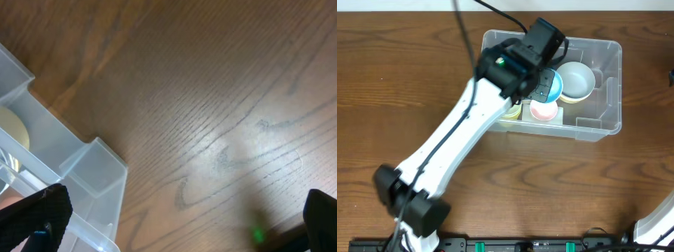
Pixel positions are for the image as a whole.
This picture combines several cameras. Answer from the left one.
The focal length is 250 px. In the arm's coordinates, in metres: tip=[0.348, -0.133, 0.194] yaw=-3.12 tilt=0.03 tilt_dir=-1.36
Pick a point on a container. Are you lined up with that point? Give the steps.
Container: pixel (27, 133)
Spot straight below the gripper: (185, 78)
Gap right in the picture ≈ -0.207 m
Gap up in the picture ≈ -0.075 m
Picture right, in the arm's axes = (cos(yaw), sin(yaw)) = (cos(-3.12), sin(-3.12)) = (-1.000, -0.022)
Picture up, in the arm's axes = (-sin(yaw), cos(yaw)) = (0.022, -1.000)
Move = gap right × picture right + gap up × picture up = -0.207 × (-1.000, -0.022) + (-0.075) × (0.022, -1.000) = (0.205, 0.080) m
Target = tip + move = (0.348, -0.133) + (0.205, 0.080) = (0.553, -0.053) m
Distance to move = √(0.205² + 0.080²) = 0.220 m
Lined up (within 0.02 m)? 0.220 ≥ 0.02, so no
